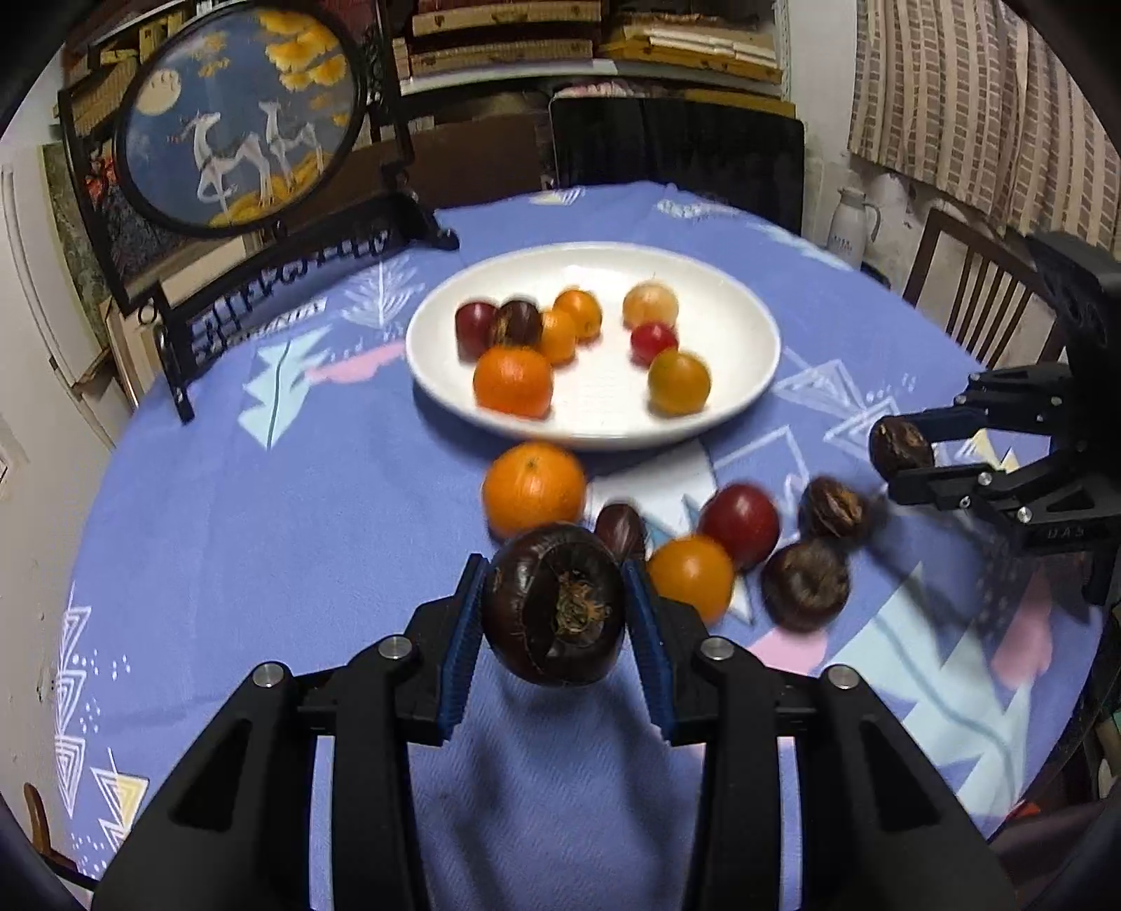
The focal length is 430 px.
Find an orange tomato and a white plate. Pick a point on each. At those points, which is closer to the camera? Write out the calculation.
Orange tomato: at (511, 380), depth ≈ 22.0 cm
White plate: at (726, 324), depth ≈ 29.9 cm
Comparison: 22.0 < 29.9
Closer to the camera: orange tomato
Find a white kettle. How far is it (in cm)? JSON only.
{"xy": [846, 242], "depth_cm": 104.6}
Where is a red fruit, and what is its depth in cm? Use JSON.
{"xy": [741, 517], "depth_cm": 16.3}
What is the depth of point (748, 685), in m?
0.064
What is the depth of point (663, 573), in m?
0.152
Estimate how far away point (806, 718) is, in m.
0.060
